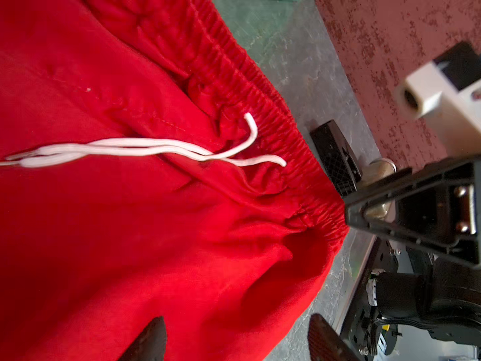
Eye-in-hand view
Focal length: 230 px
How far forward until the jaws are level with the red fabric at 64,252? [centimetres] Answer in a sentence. The remaining forward travel before the fingers are even with the red fabric at 64,252 is 5.0 cm.
